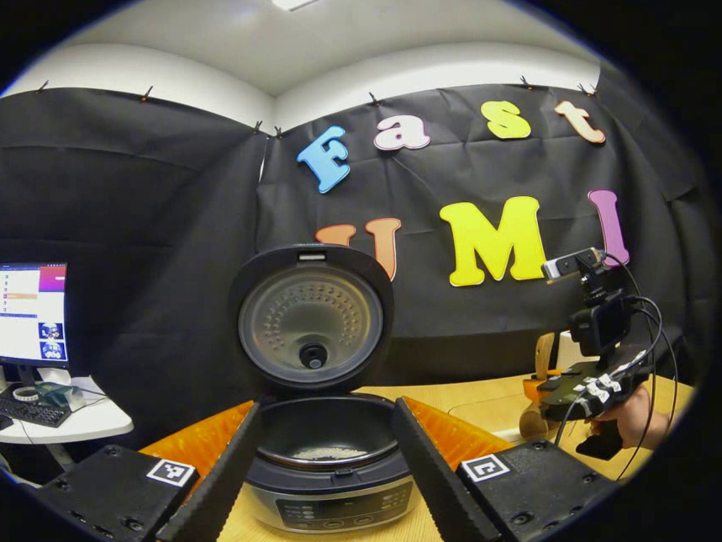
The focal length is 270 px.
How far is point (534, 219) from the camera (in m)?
0.61
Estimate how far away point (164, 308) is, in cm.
72.4
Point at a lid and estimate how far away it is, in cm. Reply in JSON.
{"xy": [311, 289], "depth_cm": 31.5}
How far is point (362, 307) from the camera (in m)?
0.33
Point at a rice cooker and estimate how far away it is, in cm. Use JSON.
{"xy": [329, 483], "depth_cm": 15.5}
